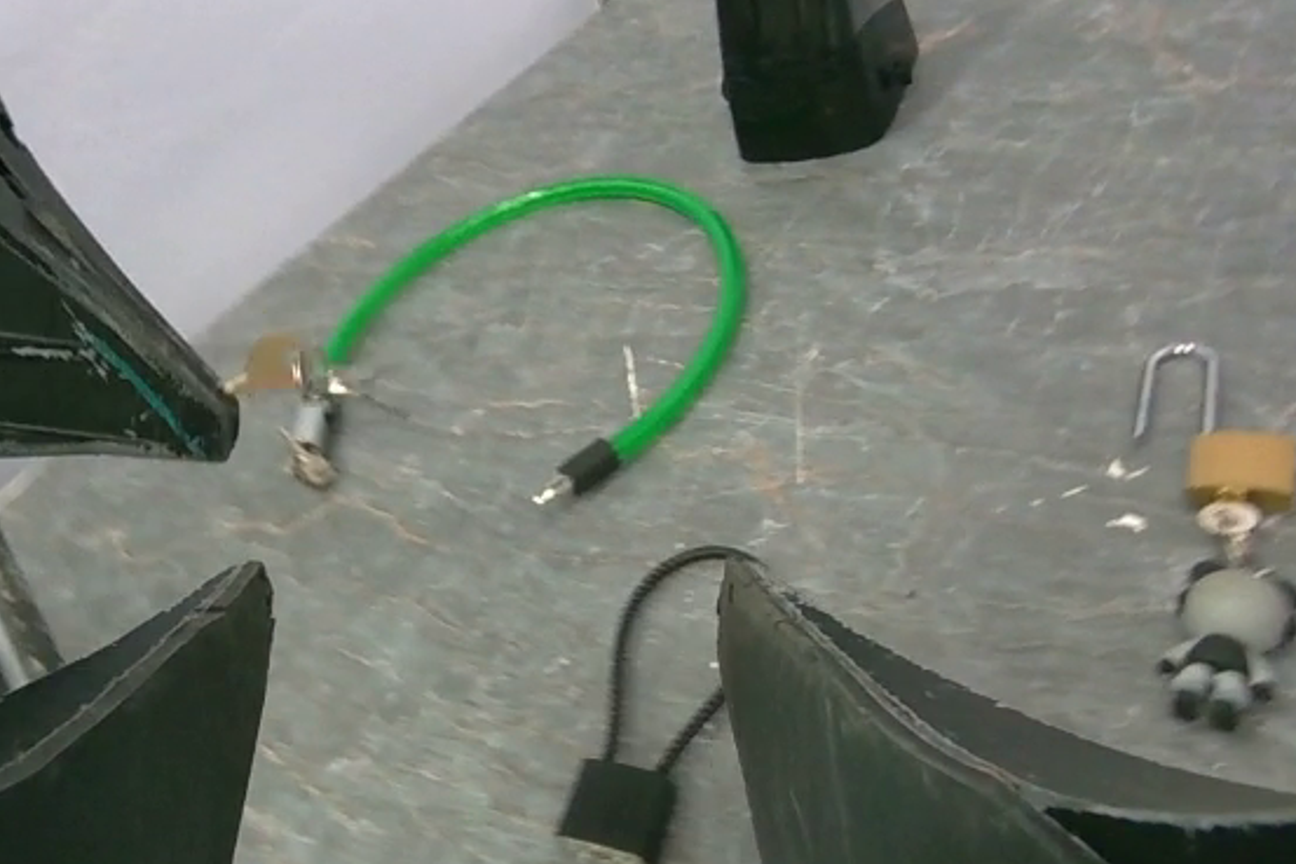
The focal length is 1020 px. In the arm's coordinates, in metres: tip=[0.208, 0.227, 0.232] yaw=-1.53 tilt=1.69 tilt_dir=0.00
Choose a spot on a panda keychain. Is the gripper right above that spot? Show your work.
Panda keychain: at (1240, 602)
Going straight down, the gripper lands: below the image
Offset right in the image ≈ 0.161 m
Offset up in the image ≈ 0.097 m
Image right, in the arm's axes = (cos(yaw), sin(yaw)) = (cos(-1.53), sin(-1.53)) = (0.041, -0.999)
Image up, in the arm's axes = (-sin(yaw), cos(yaw)) = (0.999, 0.041)
Move = offset right * image right + offset up * image up = 0.161 * (0.041, -0.999) + 0.097 * (0.999, 0.041) = (0.104, -0.157) m
Target = tip + move = (0.208, 0.227) + (0.104, -0.157) = (0.312, 0.070) m
Length of the move = sqrt(0.104^2 + (-0.157)^2) = 0.188 m
Lined up (within 0.02 m)? 0.188 >= 0.02, so no
